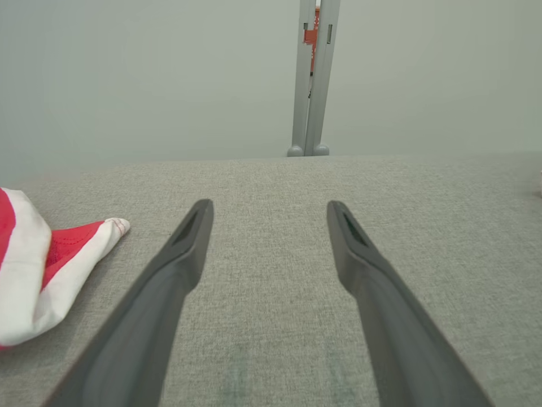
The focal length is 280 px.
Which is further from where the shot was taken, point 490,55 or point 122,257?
point 490,55

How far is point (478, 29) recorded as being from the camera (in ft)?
1.87

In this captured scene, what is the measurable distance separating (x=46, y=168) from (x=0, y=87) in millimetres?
186

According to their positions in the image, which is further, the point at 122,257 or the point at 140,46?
the point at 140,46

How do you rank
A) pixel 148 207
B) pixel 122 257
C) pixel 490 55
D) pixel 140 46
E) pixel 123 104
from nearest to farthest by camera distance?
pixel 122 257
pixel 148 207
pixel 140 46
pixel 123 104
pixel 490 55

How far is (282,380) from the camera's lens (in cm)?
14.0

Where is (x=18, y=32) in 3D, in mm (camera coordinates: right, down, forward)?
(-459, -312, 453)

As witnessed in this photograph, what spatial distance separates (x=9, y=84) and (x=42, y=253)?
1.850 ft

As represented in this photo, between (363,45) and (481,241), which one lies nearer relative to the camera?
(481,241)

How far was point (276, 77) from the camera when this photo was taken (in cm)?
57.6

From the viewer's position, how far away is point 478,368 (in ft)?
0.47

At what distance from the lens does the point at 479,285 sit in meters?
0.19

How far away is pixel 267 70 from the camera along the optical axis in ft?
1.85

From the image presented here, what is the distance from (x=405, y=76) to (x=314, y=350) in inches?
25.53

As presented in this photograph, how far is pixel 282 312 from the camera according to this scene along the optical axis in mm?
168

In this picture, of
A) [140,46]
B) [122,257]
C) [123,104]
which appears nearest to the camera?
[122,257]

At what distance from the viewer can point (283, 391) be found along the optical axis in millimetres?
136

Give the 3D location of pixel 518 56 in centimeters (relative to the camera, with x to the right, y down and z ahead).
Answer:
(57.2, -33.8, 61.7)

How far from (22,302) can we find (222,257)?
115 millimetres

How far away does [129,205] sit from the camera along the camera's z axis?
0.26 meters

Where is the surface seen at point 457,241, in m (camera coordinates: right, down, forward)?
(0.146, 0.030, 0.219)

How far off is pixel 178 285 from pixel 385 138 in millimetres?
722

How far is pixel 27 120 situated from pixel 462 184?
0.77m
